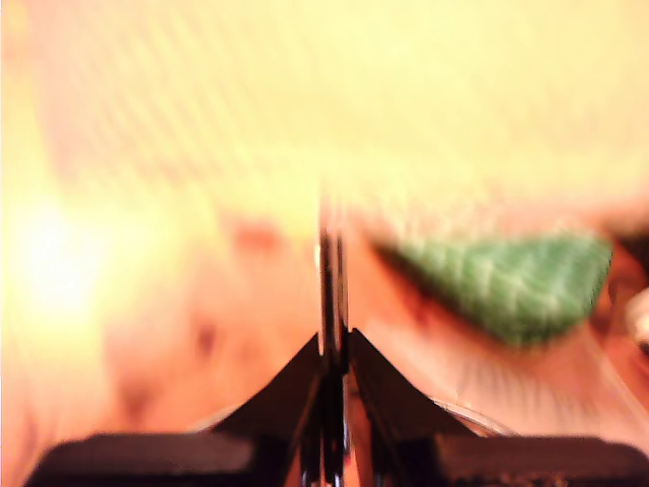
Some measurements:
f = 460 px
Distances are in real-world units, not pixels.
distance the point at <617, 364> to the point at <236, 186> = 32.9 cm.
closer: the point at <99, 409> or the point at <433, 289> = The point at <99, 409>.
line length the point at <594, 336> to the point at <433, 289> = 13.7 cm.
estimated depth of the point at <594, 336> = 36.4 cm.
